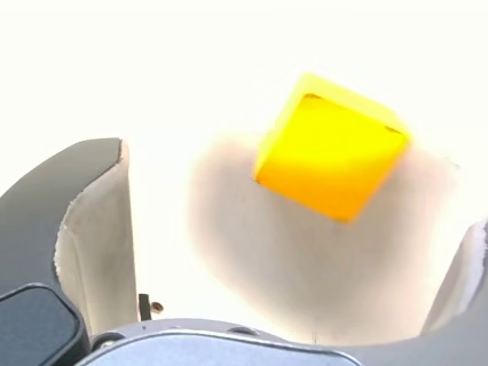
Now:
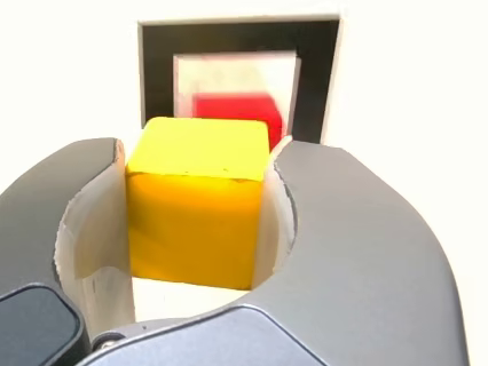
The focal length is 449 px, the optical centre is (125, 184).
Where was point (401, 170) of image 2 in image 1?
out of view
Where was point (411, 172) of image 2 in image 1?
out of view
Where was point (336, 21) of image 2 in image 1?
out of view
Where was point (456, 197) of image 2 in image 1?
out of view
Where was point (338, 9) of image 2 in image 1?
out of view
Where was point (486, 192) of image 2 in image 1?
out of view
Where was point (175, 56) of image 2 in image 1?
out of view
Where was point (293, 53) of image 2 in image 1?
out of view
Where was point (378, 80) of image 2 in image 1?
out of view
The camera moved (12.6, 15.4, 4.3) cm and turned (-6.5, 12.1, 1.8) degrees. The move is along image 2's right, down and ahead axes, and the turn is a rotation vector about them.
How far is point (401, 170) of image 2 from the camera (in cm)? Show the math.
In image 1: out of view, so can't triangulate
Depth by eye ≈ 24.4 cm
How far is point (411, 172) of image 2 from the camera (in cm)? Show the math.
In image 1: out of view, so can't triangulate
Depth by eye ≈ 24.4 cm
